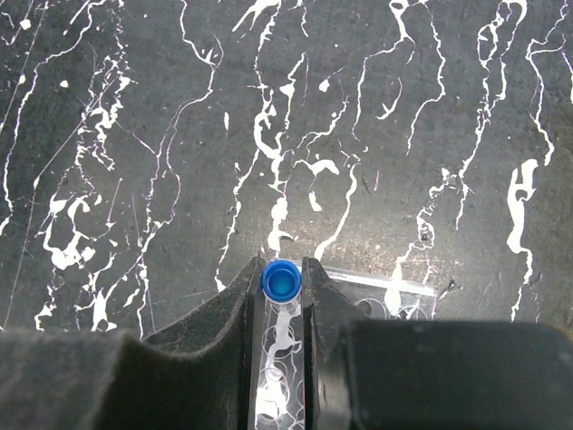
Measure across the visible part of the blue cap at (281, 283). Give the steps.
Real size ~ 1.4 cm
Endpoints: (281, 259), (281, 302)
Apparent size = 302 - 259 = 43 px
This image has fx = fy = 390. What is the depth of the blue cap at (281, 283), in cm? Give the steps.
Distance = focal length * real size / apparent size = 390 * 1.4 / 43 = 12.7 cm
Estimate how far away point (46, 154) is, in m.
0.227
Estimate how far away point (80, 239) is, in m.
0.219
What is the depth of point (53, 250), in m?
0.219
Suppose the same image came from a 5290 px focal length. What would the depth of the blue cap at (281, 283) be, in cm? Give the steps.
Distance = focal length * real size / apparent size = 5290 * 1.4 / 43 = 172.2 cm
